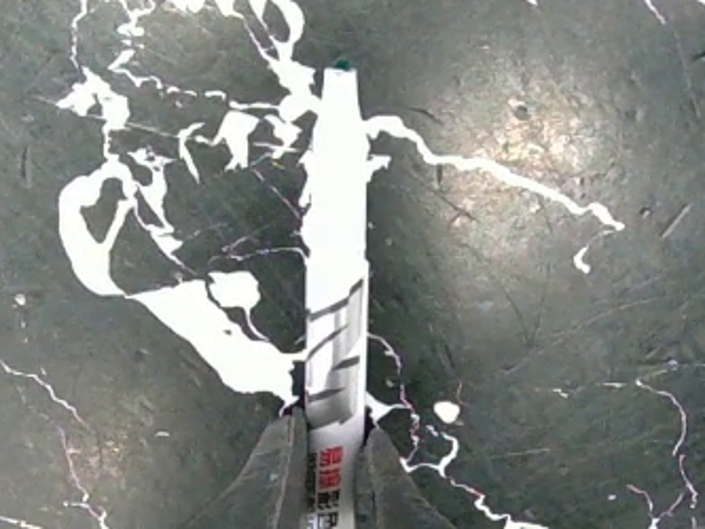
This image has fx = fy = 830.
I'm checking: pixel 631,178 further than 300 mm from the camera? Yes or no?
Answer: no
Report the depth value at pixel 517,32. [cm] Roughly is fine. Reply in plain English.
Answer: Along the camera's viewing axis, pixel 517,32 is 13 cm out.
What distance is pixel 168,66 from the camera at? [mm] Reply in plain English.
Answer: The z-distance from the camera to pixel 168,66 is 127 mm.
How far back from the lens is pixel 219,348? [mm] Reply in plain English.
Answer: From where the picture was taken, pixel 219,348 is about 142 mm away.
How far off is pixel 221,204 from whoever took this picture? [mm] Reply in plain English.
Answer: From the lens, pixel 221,204 is about 134 mm away.
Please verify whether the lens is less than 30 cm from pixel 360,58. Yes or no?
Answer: yes
